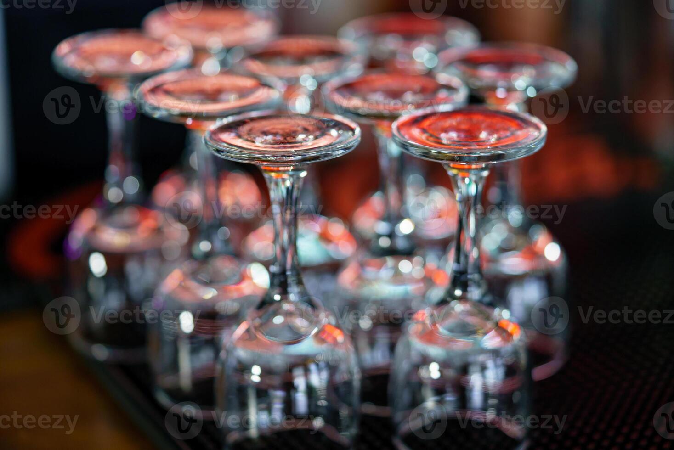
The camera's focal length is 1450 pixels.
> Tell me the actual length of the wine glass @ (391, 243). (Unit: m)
0.152
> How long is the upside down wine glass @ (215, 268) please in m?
0.148
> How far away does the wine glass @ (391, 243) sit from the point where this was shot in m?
0.647
